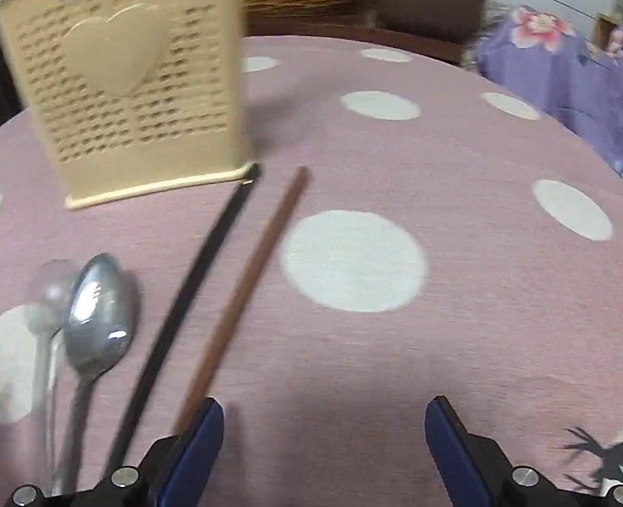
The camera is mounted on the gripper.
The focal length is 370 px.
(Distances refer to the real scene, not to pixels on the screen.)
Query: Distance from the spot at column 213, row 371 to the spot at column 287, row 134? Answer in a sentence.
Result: Measured in 3D, the distance from the spot at column 287, row 134 to the spot at column 213, row 371 is 19.3 cm.
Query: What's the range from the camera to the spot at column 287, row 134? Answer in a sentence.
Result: By my estimate, the spot at column 287, row 134 is 27.3 cm from the camera.
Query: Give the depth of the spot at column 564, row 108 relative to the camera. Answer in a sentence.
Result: The range from the camera to the spot at column 564, row 108 is 54.9 cm.
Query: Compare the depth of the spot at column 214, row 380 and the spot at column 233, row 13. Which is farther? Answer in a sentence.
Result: Of the spot at column 214, row 380 and the spot at column 233, row 13, the more remote from the camera is the spot at column 233, row 13.
